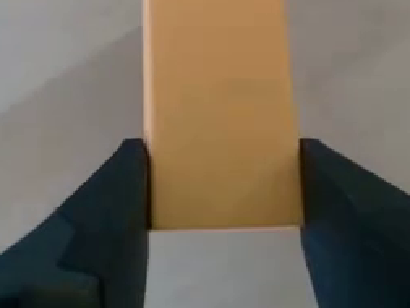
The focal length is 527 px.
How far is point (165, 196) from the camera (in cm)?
9.6
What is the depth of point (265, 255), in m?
0.168
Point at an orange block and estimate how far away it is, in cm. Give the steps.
Pixel: (213, 69)
Edge pixels: (142, 88), (293, 81)
Span in pixels = √((293 − 142)² + (88 − 81)²) = 151 px
Actual span ≈ 3.0 cm
Distance from the camera = focal length × actual span ÷ span in pixels = 527 × 3.0 ÷ 151 = 10.5 cm
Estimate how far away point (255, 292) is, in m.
0.168
